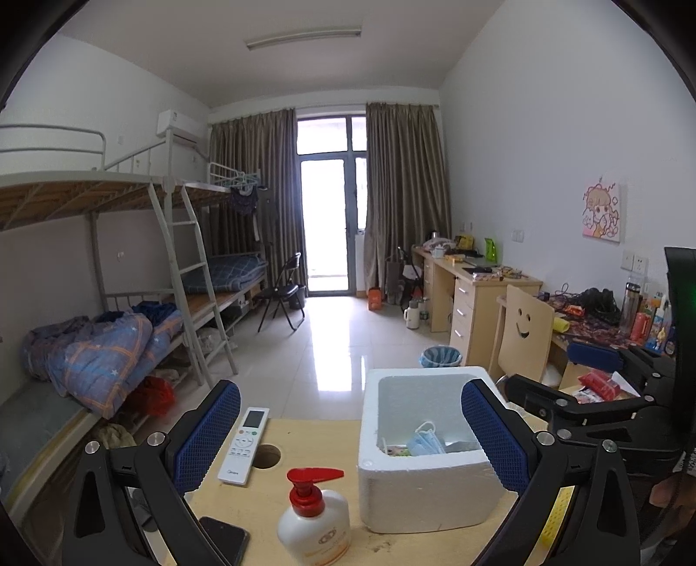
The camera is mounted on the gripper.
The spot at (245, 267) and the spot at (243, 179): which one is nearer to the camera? Of the spot at (245, 267) and the spot at (243, 179), the camera is closer to the spot at (243, 179).
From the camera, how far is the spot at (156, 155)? From the lens, the spot at (156, 155) is about 202 centimetres away.
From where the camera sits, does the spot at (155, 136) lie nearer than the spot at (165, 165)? No.
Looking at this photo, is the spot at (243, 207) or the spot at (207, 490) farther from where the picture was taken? Of the spot at (243, 207) and the spot at (207, 490), the one sitting further away is the spot at (243, 207).
